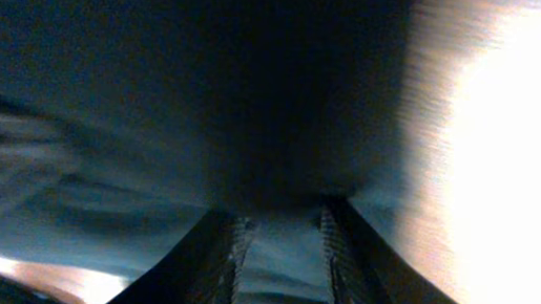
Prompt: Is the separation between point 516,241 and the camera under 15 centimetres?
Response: Yes

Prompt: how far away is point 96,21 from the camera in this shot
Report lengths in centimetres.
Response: The depth is 9.7 centimetres.

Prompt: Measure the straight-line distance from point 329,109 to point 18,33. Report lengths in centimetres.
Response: They're about 9.8 centimetres apart.

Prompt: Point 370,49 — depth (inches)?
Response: Roughly 3.2 inches from the viewpoint.

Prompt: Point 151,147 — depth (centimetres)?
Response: I'd estimate 12.6 centimetres.

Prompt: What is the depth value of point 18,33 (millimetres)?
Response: That's 105 millimetres.

